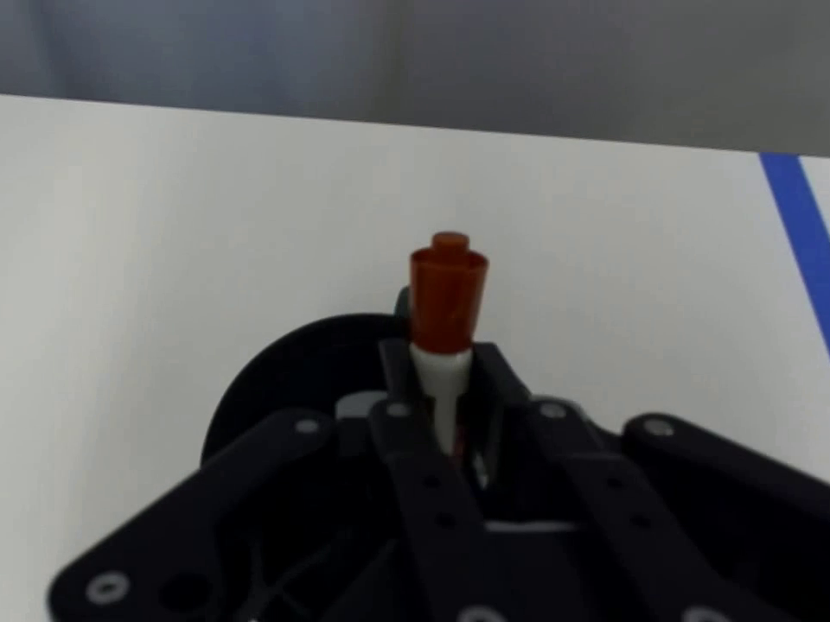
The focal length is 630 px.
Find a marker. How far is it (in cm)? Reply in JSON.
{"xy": [445, 264], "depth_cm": 15.1}
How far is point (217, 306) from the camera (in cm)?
30.4
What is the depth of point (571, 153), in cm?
35.9
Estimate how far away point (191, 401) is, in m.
0.280
